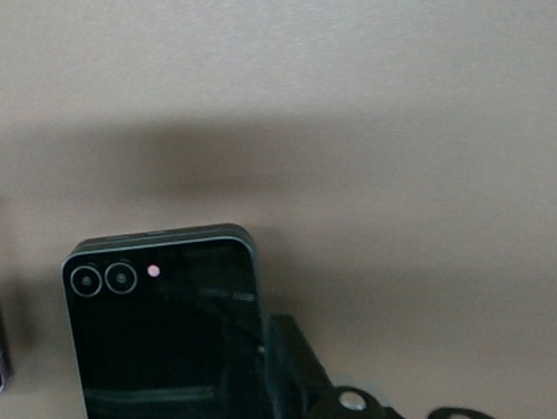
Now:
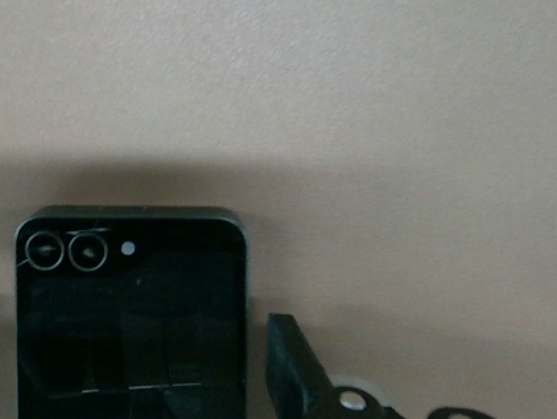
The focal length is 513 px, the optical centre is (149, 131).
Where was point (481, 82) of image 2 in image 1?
[450, 83]
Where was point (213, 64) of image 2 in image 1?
[204, 103]
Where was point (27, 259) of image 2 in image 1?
[73, 290]
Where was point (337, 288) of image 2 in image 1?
[342, 281]
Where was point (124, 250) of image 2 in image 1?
[151, 273]
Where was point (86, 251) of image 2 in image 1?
[119, 278]
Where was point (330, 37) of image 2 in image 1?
[305, 64]
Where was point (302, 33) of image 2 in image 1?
[279, 64]
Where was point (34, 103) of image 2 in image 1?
[60, 157]
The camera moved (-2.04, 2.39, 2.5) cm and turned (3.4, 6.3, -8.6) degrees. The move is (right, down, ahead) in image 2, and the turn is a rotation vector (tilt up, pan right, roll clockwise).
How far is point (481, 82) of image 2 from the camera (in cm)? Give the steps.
In image 1: (450, 83)
Lens distortion: small
Corrected for the turn = (450, 83) rotated by (-3.4, -6.3, 8.6) degrees = (380, 154)
Parallax in x = 380 − 481 = -101 px
Pixels from centre = 380 − 149 = 231 px
Depth = (focal length × move right − pixels from centre × move ahead) / parallax = (513 × (-2.04) − 231 × 2.5) / (-101) = (-1046.52 − 577.5) / (-101) = -1624.02 / (-101) = 16.1 cm
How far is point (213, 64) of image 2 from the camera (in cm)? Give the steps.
In image 1: (204, 103)
Lens distortion: small
Corrected for the turn = (204, 103) rotated by (-3.4, -6.3, 8.6) degrees = (149, 138)
Parallax in y = 138 − 64 = 74 px
Pixels from centre = 138 − 131 = 7 px
Depth = (focal length × move down − pixels from centre × move ahead) / parallax = (513 × 2.39 − 7 × 2.5) / 74 = (1226.07 − 17.5) / 74 = 1208.57 / 74 = 16.3 cm
